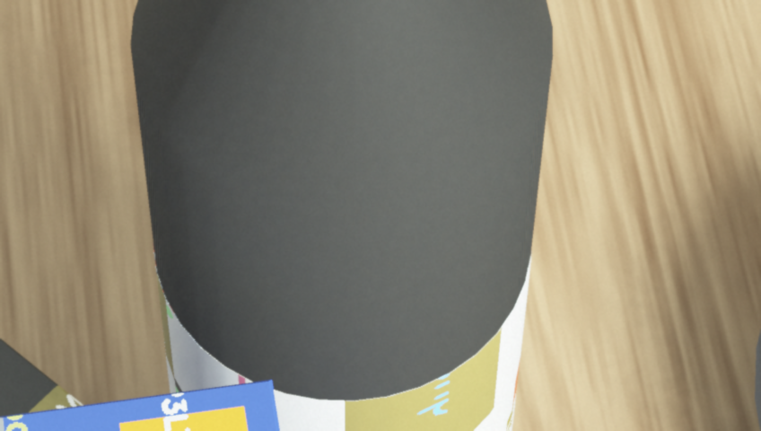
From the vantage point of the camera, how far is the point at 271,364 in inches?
22.90

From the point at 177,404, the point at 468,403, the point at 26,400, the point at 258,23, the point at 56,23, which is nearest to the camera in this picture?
the point at 258,23

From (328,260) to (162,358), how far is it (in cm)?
24.1

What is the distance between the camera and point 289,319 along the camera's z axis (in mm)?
562

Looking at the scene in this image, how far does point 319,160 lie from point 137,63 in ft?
0.159

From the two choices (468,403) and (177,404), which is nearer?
(177,404)

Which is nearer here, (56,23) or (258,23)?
(258,23)

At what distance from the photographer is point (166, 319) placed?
24.20 inches

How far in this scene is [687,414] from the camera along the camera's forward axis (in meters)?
0.765

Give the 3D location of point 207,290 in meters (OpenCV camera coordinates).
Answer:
(-0.037, 0.016, 0.571)

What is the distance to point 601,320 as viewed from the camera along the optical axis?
78.2 cm

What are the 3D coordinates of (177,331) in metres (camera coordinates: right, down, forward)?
(-0.047, 0.027, 0.607)

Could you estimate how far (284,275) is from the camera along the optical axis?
1.797 ft

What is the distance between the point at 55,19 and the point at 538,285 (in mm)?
180

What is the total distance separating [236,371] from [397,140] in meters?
0.096

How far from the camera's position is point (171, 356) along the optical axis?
24.65 inches

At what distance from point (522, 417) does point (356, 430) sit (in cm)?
16.9

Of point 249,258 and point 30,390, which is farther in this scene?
point 30,390

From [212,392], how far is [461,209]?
0.210 ft

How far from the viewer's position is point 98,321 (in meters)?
0.780

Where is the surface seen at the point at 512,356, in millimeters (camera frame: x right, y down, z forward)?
(32, 34, 628)

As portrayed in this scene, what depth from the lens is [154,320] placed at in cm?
78.0

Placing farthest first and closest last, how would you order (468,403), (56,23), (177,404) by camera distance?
(56,23)
(468,403)
(177,404)
